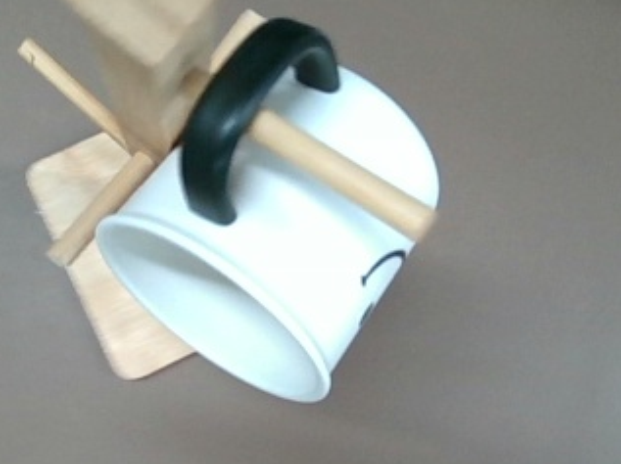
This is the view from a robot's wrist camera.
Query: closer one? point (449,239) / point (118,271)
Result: point (118,271)
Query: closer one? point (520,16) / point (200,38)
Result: point (200,38)
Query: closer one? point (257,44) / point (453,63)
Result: point (257,44)
